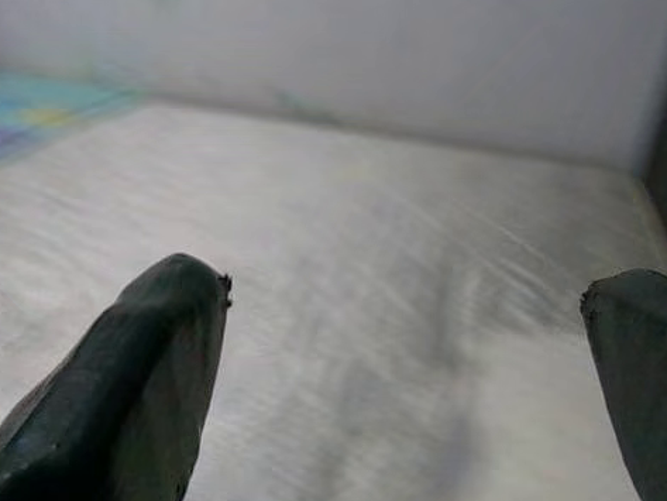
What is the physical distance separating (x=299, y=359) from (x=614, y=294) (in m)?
0.61

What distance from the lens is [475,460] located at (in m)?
0.42

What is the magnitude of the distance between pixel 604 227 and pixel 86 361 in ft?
3.39

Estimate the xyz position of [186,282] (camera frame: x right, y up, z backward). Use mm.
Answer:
(-22, -5, -87)

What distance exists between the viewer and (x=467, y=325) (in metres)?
0.75

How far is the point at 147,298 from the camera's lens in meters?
0.08

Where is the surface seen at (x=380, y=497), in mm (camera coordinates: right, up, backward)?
(43, -227, -524)

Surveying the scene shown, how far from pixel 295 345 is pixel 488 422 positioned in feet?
1.00

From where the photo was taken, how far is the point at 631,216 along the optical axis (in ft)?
3.31

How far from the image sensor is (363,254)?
2.890 ft

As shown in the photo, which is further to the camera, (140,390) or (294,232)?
(294,232)

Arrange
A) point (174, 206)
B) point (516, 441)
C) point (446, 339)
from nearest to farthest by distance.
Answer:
point (516, 441) → point (446, 339) → point (174, 206)

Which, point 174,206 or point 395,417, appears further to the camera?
point 174,206

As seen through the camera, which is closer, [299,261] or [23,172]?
[299,261]

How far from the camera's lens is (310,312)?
757 millimetres

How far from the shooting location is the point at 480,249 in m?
0.91

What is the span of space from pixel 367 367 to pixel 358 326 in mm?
75

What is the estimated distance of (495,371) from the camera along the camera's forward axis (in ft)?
1.69

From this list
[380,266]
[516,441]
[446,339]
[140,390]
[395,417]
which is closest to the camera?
[140,390]

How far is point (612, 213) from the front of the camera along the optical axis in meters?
1.01

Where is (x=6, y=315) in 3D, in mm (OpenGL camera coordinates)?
(-405, -81, -735)

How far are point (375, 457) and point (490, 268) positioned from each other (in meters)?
0.39

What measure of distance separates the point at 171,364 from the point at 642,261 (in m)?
0.95
